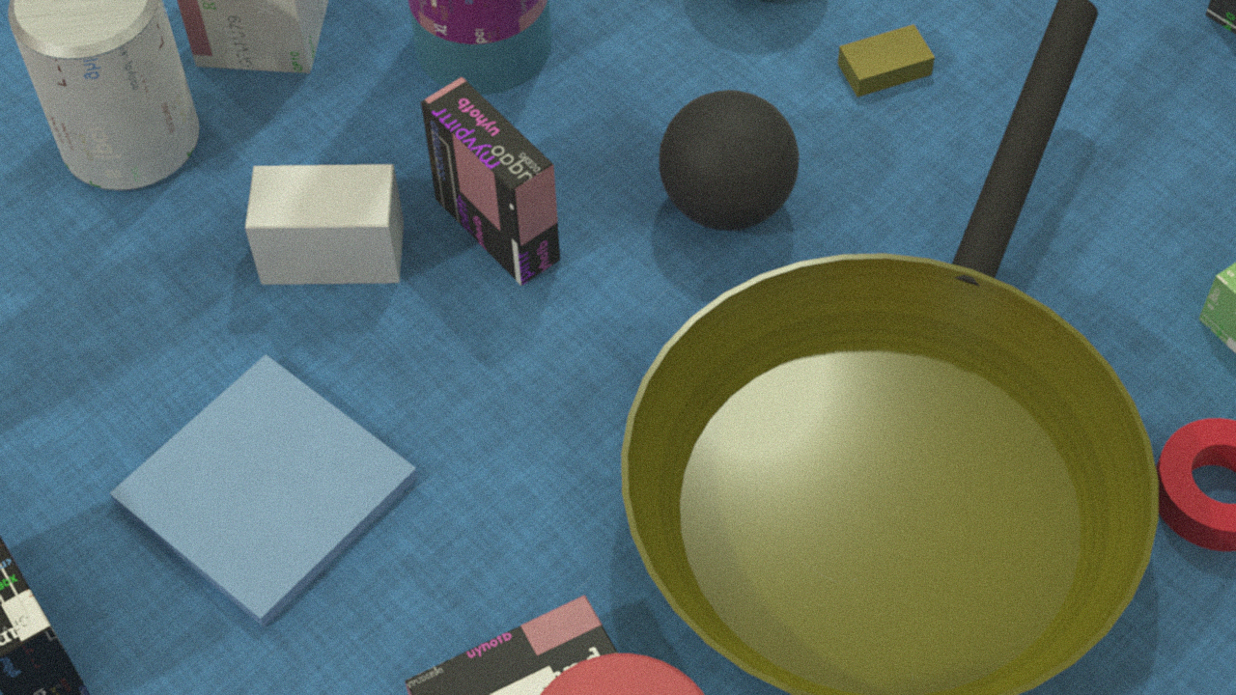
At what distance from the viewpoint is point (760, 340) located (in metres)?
0.949

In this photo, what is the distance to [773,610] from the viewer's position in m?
0.884

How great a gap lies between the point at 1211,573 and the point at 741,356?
0.240 metres

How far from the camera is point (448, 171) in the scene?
98.5 cm

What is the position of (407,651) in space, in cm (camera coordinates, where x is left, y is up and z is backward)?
(9.5, -13.7, -88.1)

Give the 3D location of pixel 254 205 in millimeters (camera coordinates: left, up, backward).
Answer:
(179, 70, -964)

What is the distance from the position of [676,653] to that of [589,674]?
17.2cm

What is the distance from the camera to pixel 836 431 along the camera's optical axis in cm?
93.7

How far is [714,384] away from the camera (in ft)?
3.083

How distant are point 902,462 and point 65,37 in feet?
1.483

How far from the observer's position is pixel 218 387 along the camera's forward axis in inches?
37.89

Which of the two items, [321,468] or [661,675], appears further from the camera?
[321,468]

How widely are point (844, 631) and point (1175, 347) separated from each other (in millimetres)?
232

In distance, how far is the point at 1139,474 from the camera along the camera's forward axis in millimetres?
879

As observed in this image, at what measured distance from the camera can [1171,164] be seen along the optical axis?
3.380 ft

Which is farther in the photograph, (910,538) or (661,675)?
(910,538)
